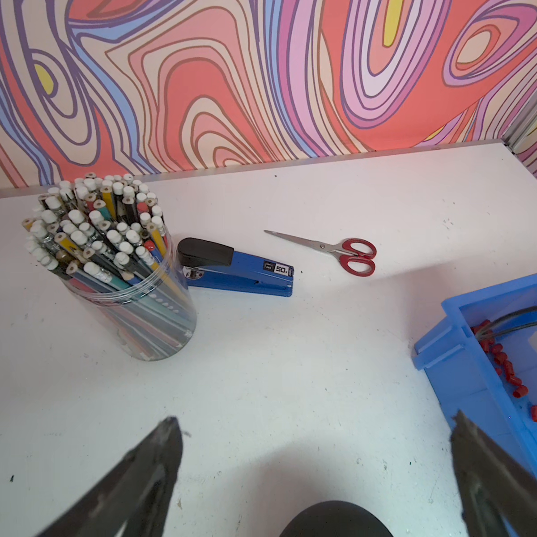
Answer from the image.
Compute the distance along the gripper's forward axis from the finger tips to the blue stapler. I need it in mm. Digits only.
269

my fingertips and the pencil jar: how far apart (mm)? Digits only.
232

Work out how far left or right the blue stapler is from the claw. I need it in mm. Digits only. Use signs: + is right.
-119

